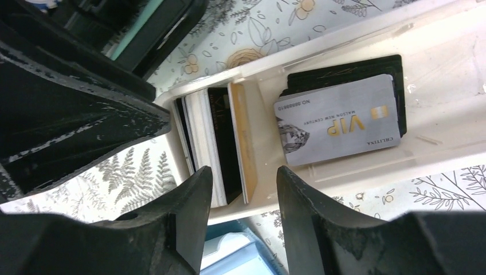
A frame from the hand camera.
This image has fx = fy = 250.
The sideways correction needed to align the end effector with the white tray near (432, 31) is 13.8 centimeters to the right.
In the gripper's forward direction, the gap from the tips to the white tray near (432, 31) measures 9.5 centimeters.
